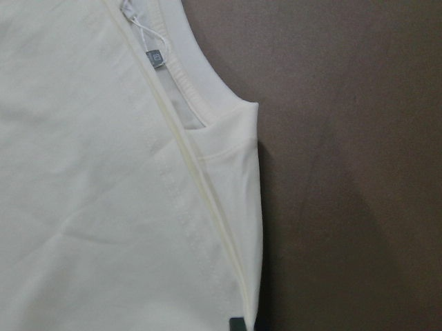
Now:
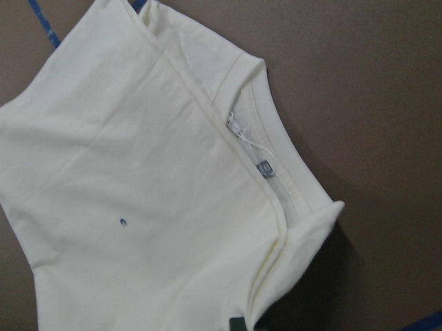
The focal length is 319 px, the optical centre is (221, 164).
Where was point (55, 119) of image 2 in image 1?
out of view
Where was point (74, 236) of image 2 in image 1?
out of view
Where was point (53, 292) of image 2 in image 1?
out of view
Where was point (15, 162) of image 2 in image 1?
out of view
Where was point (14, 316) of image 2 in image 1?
out of view
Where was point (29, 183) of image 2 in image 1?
out of view
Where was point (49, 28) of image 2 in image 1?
out of view
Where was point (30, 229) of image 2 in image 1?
out of view
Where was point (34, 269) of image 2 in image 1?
out of view
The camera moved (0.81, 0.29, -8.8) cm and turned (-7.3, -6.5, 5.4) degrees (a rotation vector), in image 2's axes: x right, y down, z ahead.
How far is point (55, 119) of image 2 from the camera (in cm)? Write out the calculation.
In image 1: out of view, so can't triangulate
Depth by eye ≈ 37.9 cm
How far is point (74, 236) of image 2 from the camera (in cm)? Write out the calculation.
In image 1: out of view, so can't triangulate
Depth by eye ≈ 36.5 cm
